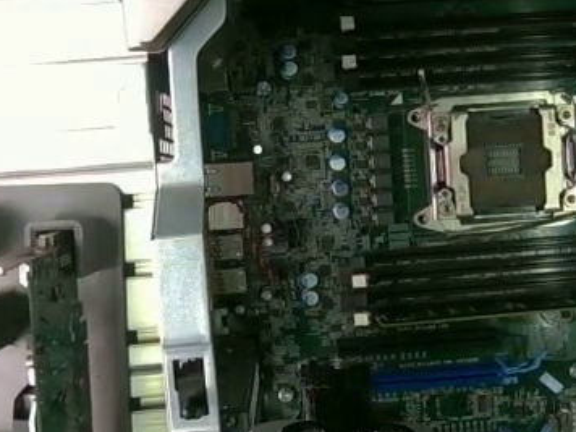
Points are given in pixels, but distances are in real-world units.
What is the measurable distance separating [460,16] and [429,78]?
3.7 centimetres

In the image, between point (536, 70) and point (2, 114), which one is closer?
point (536, 70)

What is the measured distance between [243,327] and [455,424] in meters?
0.131

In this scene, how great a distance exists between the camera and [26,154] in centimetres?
37.1

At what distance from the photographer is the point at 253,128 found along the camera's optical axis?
1.143 feet

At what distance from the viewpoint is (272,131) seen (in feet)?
1.142

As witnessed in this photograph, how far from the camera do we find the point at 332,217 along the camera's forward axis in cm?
35.0

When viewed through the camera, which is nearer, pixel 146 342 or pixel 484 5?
pixel 484 5

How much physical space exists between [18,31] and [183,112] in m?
0.205

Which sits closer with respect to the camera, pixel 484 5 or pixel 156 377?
pixel 484 5

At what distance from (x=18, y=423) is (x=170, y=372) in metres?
0.134

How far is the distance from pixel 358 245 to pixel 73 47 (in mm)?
198

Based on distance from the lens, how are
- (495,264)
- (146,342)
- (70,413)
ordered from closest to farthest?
(70,413)
(495,264)
(146,342)

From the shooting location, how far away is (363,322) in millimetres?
335

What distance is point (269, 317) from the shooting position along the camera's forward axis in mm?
355

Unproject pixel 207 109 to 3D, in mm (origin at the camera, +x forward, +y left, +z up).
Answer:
(339, 42, 57)

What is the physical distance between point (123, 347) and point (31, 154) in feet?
0.407

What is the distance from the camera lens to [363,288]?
1.111 feet

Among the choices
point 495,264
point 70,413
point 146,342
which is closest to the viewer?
point 70,413

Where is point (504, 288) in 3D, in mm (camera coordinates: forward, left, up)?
(351, -120, -40)

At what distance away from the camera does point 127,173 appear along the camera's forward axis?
0.370m

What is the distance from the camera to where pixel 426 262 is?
350mm

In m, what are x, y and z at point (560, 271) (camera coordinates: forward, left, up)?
(0.349, -0.151, -0.030)
